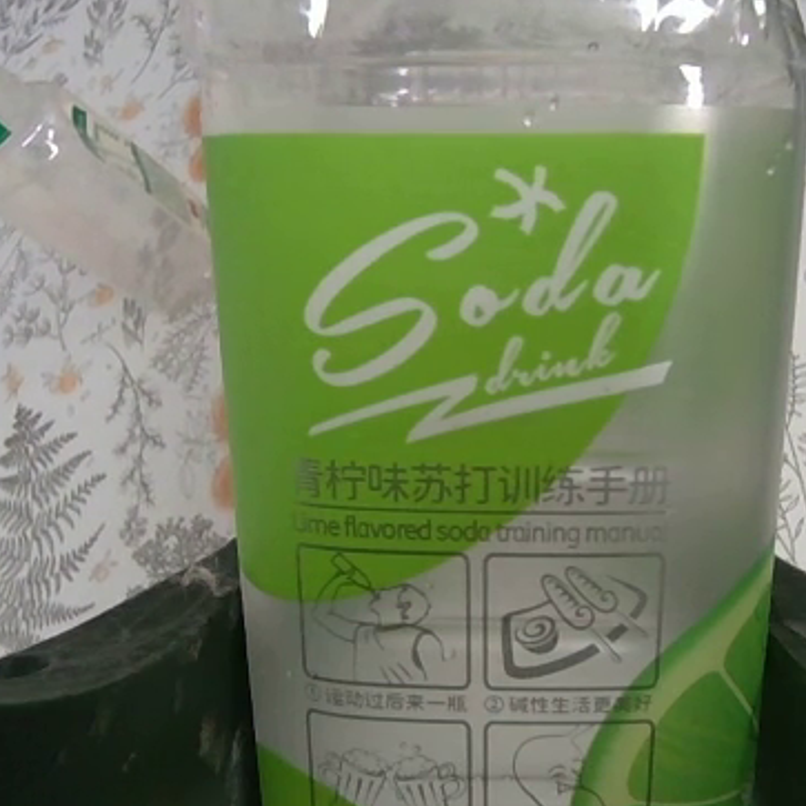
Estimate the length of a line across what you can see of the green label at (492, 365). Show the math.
Actual size ≈ 3.9 cm
Opposite edges: (224, 367), (668, 365)
Size in pixels = √((668 - 224)² + (367 - 365)²) = 444 px
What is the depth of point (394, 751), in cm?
7.8
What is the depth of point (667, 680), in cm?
7.6
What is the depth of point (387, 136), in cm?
6.7
